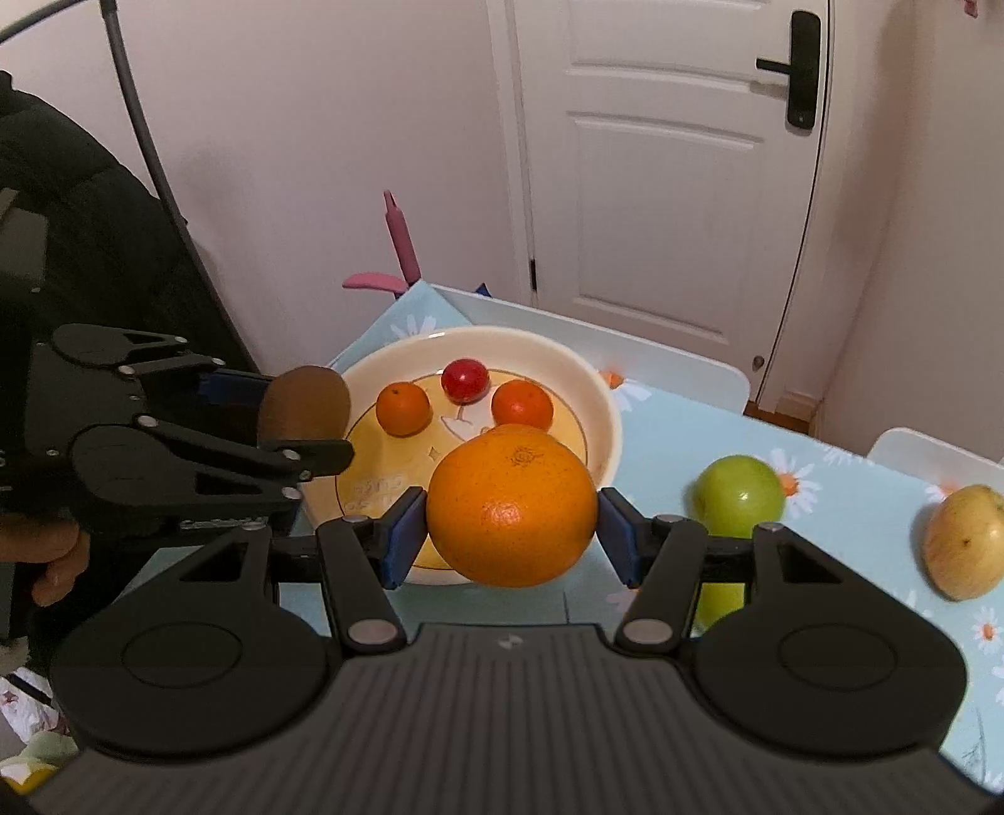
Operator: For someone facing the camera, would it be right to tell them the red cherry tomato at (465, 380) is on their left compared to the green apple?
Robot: no
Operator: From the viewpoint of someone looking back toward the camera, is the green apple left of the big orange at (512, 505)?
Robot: yes
